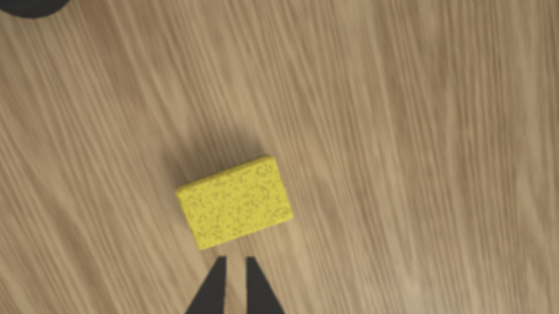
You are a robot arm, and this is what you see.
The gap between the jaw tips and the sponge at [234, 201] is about 9 cm.
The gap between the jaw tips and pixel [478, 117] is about 26 cm.
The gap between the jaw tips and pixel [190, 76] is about 17 cm.
